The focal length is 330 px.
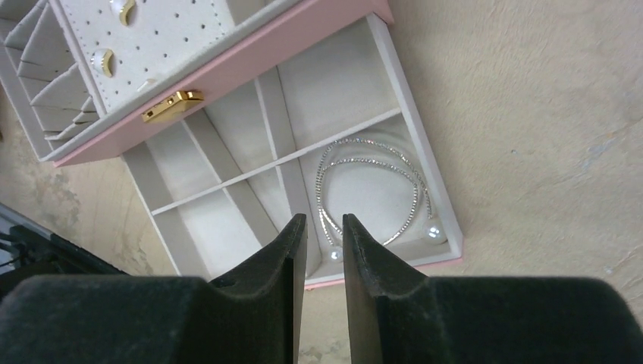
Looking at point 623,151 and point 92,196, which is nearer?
point 623,151

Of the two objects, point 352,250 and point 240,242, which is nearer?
point 352,250

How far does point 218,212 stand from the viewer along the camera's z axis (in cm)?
26.8

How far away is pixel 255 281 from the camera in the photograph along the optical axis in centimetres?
7.4

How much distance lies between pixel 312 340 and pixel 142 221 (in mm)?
200

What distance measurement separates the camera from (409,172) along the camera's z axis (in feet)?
0.648

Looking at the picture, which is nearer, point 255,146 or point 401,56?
point 401,56

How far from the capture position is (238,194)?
9.14 inches

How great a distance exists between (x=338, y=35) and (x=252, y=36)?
0.235ft

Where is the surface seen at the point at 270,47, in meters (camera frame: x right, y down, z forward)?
(-0.027, -0.065, 0.153)

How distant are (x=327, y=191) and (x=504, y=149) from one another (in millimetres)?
109

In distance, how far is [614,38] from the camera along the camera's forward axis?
0.494 ft

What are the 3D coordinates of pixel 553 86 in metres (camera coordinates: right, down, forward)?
(0.114, -0.051, 0.164)

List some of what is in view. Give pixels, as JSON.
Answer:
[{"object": "bracelet", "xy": [416, 200]}]

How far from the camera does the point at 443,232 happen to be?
0.621ft

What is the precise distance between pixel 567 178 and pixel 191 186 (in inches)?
10.20

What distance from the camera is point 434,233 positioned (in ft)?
0.634

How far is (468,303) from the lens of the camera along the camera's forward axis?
0.032 metres
